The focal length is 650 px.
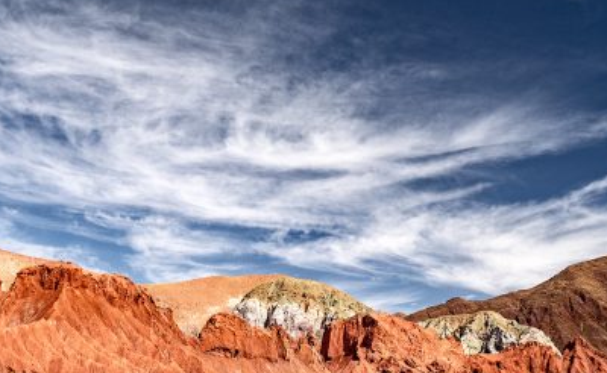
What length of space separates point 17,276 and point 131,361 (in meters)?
11.7

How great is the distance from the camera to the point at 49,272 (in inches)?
1830

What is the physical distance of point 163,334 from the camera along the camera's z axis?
5059 centimetres

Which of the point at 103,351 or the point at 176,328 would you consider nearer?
the point at 103,351

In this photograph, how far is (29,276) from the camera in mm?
45898

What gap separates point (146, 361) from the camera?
42654 mm

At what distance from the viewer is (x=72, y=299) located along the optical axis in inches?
1722

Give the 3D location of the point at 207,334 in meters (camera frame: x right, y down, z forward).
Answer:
(-9.92, 15.00, 66.46)

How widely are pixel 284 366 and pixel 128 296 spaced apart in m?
23.8

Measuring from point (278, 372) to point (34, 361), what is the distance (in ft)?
116

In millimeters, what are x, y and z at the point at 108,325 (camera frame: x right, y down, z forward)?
(-13754, 9759, 45209)

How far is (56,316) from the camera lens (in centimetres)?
4099

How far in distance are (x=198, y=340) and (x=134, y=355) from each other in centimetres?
2399

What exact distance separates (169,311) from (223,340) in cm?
1187

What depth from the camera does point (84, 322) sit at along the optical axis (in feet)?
141

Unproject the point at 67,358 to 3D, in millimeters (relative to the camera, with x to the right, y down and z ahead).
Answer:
(-13417, 9773, 36365)

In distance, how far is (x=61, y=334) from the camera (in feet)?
126

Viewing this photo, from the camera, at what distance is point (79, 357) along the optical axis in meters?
37.2

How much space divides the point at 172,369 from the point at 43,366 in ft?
38.2
